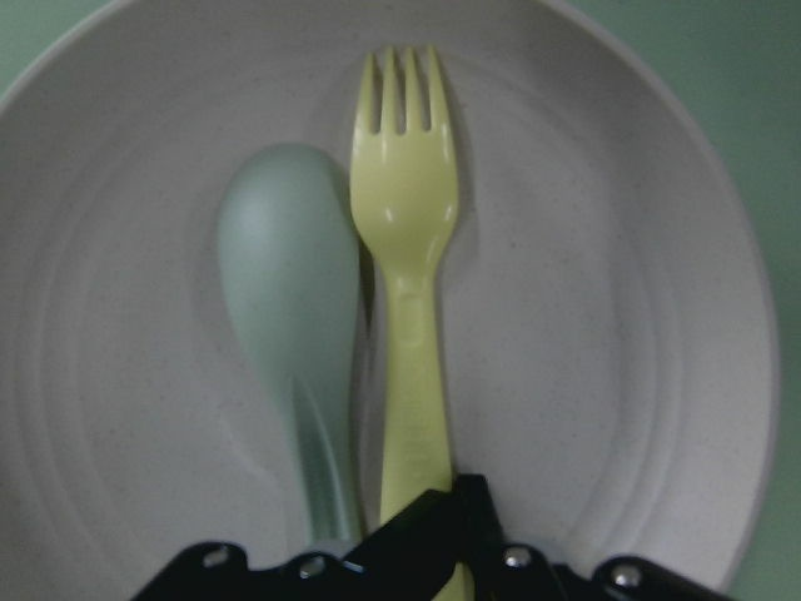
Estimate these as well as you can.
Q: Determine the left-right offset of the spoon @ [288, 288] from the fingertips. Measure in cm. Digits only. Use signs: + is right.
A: -4.0
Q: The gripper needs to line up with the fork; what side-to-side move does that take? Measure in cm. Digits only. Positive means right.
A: -1.1
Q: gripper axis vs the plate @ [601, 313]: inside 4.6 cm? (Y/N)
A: N.
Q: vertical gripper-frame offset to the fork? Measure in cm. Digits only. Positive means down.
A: -7.2
